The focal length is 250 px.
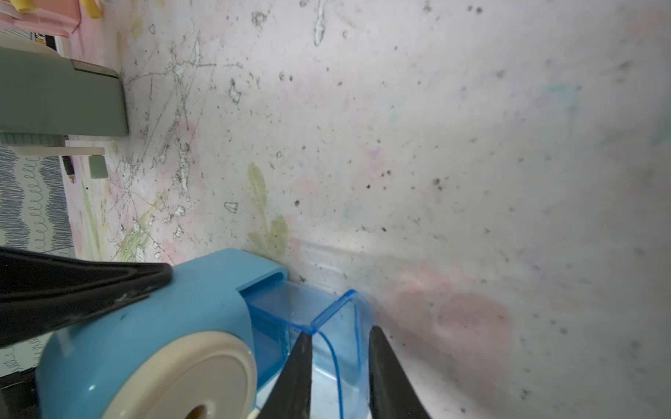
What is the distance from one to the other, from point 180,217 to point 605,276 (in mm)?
238

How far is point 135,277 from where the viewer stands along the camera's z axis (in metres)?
0.106

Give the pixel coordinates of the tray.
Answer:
(274, 303)

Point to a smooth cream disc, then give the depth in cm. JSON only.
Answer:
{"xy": [171, 374], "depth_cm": 7.8}

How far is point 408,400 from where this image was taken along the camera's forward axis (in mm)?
63

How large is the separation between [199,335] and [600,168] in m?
0.129

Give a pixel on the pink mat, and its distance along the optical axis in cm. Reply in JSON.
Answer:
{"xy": [68, 15], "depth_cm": 25.9}

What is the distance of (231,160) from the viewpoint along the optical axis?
14.9 cm

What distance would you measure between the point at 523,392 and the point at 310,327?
0.072m

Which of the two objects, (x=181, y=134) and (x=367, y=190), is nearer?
(x=367, y=190)

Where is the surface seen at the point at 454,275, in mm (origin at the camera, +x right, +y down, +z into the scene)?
(41, 21, 86)

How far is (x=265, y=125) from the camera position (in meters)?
0.128

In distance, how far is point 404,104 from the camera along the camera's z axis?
3.41 inches

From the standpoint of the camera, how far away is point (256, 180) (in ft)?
0.455

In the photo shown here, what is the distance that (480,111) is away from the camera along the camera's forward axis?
74 millimetres

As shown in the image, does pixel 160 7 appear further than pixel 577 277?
Yes

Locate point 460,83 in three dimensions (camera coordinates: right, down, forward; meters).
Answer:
(0.039, -0.037, 0.076)

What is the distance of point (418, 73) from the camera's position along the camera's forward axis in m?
0.082

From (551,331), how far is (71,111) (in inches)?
12.84

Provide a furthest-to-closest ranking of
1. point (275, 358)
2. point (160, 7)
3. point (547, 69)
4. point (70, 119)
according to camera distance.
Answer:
point (70, 119)
point (160, 7)
point (275, 358)
point (547, 69)
